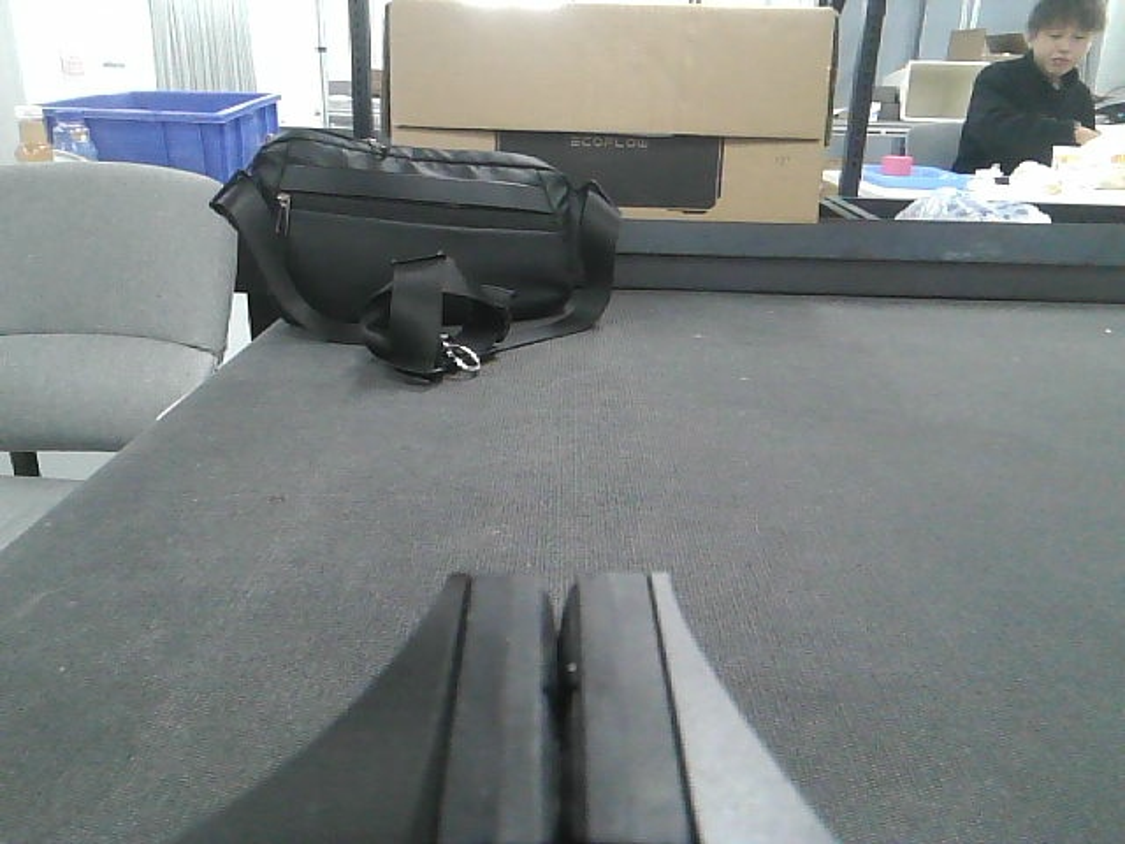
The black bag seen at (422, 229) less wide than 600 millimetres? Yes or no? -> Yes.
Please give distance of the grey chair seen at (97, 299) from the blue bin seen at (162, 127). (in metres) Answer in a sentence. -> The estimated distance from the blue bin seen at (162, 127) to the grey chair seen at (97, 299) is 0.366 metres.
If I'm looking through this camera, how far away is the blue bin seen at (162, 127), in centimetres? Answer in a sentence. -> The blue bin seen at (162, 127) is at a depth of 137.0 centimetres.
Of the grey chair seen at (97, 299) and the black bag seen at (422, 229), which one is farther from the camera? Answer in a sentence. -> Of the black bag seen at (422, 229) and the grey chair seen at (97, 299), the more distant from the viewpoint is the grey chair.
